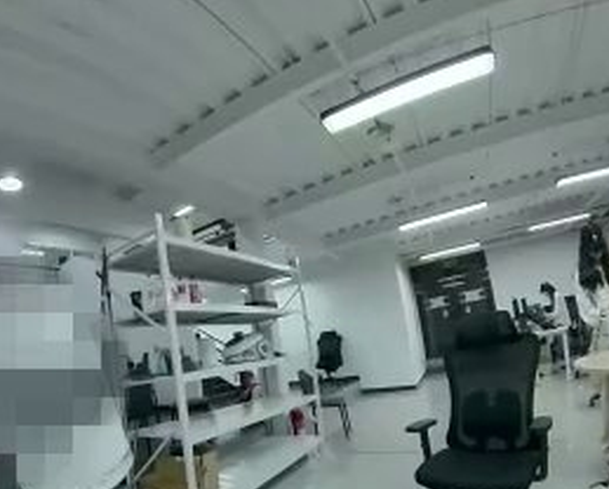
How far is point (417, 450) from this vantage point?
283.1 centimetres

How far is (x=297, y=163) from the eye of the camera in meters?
3.665

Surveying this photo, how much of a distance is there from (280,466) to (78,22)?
3.072m

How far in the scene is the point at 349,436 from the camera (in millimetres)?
3496

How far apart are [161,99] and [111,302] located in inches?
56.13

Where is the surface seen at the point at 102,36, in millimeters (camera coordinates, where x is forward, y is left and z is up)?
(1682, 977, 1208)

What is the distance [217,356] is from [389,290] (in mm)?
4114

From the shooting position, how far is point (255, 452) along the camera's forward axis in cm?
259.9

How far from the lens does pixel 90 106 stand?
2.100 m

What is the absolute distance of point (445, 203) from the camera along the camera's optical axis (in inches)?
214.15

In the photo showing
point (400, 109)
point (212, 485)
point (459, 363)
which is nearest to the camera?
point (212, 485)

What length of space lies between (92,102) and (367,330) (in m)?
5.236

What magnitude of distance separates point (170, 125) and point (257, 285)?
178.0 cm

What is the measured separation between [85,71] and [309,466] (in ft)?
10.880

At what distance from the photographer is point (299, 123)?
9.936 feet

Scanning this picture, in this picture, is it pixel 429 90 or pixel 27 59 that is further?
pixel 429 90

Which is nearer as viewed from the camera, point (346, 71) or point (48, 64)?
point (48, 64)

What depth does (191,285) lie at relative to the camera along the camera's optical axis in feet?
7.118

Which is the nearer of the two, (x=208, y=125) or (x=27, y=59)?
(x=27, y=59)

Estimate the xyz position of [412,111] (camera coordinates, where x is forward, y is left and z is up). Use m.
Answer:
(3.208, -0.939, 1.128)

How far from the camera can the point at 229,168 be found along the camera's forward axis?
343.0 cm

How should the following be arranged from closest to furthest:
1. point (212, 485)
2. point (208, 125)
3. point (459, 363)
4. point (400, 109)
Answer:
1. point (212, 485)
2. point (459, 363)
3. point (208, 125)
4. point (400, 109)

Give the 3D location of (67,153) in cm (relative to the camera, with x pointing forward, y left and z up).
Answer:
(222.6, 163.5, 75.9)
